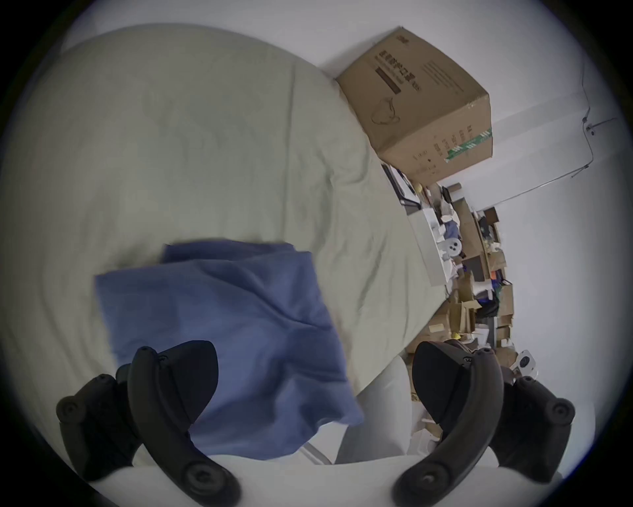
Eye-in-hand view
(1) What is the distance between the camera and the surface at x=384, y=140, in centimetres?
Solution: ~59.5 centimetres
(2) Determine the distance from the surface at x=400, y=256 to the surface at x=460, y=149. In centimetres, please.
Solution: ~61.9 centimetres
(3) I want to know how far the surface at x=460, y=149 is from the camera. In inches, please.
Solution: ~22.6 inches
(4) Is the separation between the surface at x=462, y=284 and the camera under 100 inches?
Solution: Yes
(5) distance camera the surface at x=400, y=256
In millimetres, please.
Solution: ~479 millimetres
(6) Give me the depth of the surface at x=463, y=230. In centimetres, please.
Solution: ~123.4 centimetres
